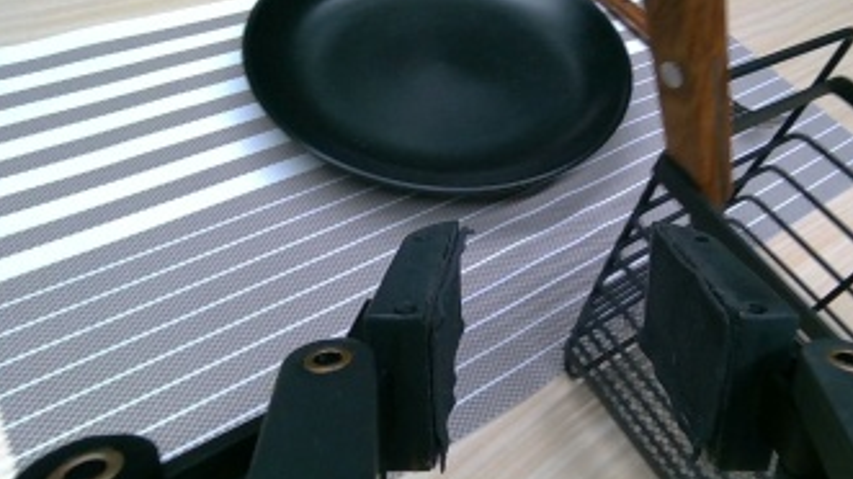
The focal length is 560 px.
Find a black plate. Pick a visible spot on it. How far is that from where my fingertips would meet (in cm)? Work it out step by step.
Where the fingertips would meet: pixel (558, 279), depth ≈ 11.4 cm
Black plate: pixel (439, 57), depth ≈ 33.0 cm
Forward = object depth - fingertip depth = 33.0 - 11.4 = 21.6 cm
Right of the fingertips ≈ -5.2 cm
Down from the fingertips ≈ -11.7 cm
Total distance = √(forward² + right² + down²) = √(21.6² + (-5.2)² + (-11.7)²) = 25.1 cm
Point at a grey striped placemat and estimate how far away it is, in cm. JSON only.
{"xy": [119, 191], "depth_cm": 25.8}
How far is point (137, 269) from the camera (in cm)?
23.8
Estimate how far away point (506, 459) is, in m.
0.22
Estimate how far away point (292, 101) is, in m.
0.28
